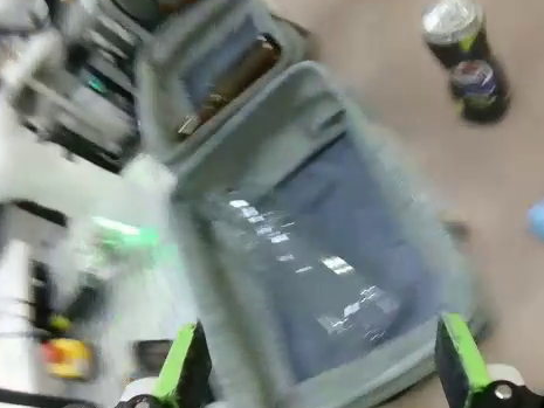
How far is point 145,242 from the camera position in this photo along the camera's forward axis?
0.80 metres

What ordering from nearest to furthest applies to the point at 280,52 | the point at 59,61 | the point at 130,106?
the point at 280,52
the point at 59,61
the point at 130,106

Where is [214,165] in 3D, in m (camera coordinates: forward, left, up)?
(0.453, 0.062, 0.042)

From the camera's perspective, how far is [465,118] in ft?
1.27

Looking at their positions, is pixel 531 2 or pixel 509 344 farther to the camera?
pixel 531 2

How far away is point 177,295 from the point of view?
2.334 ft

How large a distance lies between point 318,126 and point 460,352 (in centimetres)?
36.7

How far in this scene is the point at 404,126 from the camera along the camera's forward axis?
42.6 cm

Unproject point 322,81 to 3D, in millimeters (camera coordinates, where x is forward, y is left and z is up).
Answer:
(389, -46, 117)

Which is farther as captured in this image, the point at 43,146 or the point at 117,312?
the point at 117,312

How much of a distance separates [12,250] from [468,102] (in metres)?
1.05

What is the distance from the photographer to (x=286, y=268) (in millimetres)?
434

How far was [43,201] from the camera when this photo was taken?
69.4 centimetres

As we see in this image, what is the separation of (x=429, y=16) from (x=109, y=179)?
657 millimetres

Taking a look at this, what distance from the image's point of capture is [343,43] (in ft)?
1.72

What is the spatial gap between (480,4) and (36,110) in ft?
7.16

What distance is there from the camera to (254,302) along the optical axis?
431 millimetres

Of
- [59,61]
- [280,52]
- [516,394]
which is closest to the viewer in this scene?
[516,394]

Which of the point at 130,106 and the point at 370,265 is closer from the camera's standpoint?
the point at 370,265

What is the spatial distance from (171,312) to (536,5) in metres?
0.71

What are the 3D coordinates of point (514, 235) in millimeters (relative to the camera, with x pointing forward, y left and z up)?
(321, -206, -26)

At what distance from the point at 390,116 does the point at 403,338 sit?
237 millimetres

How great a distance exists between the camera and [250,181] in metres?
0.48
